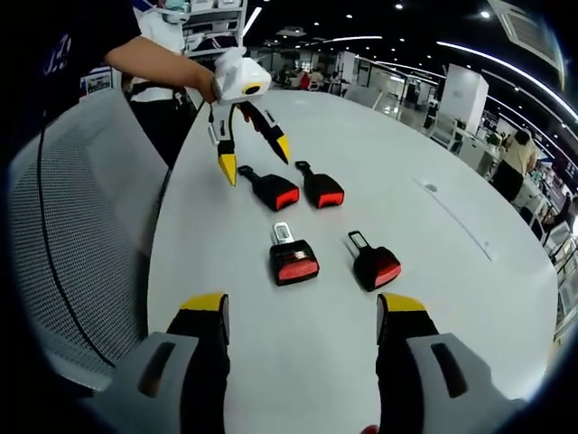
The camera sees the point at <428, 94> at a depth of 341.4cm.
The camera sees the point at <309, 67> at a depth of 417.0cm.
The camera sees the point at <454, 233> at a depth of 30.4cm.
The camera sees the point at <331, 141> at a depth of 54.8cm.
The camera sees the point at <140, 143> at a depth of 26.8cm.
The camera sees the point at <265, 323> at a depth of 17.4cm.
